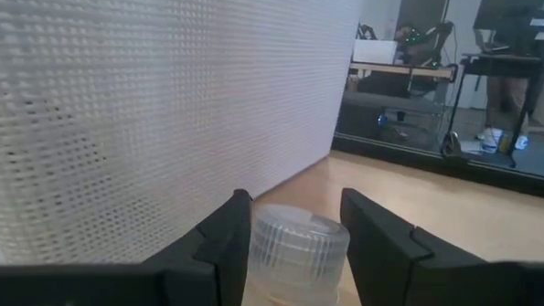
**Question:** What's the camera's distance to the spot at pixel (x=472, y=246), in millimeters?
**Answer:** about 220mm

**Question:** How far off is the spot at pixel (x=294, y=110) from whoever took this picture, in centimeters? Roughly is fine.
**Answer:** about 27cm

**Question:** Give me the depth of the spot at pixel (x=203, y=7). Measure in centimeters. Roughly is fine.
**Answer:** about 15cm

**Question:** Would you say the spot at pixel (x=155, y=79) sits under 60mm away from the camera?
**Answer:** no

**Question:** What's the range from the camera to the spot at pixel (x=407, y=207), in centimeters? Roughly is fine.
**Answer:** about 27cm

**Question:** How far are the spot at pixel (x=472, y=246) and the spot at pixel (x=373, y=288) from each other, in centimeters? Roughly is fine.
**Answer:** about 19cm

